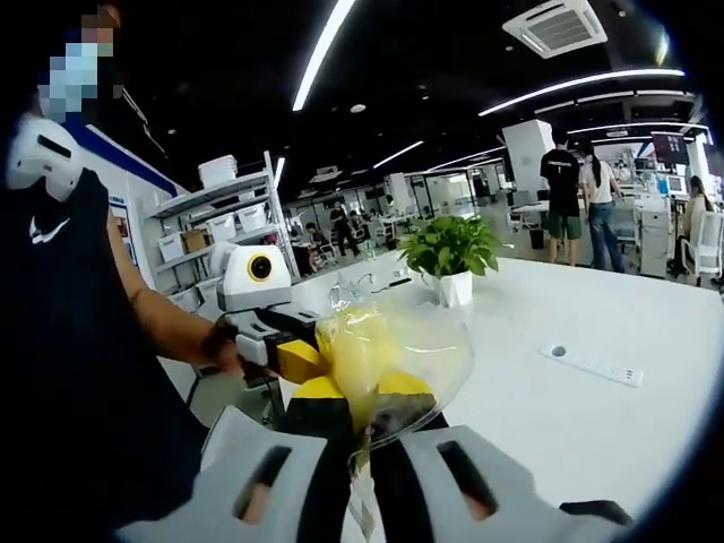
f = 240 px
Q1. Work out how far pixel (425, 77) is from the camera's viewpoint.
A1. 229.2 cm

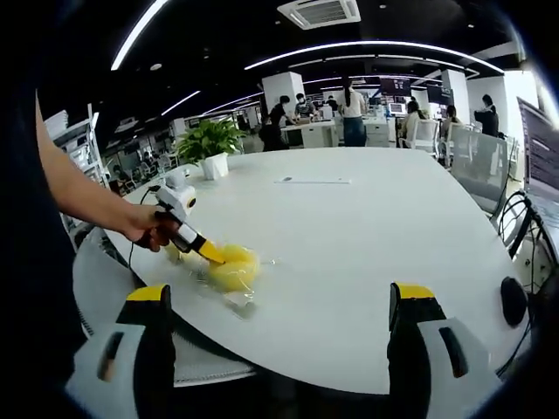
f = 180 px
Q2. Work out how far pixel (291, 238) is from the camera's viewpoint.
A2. 39.0 cm

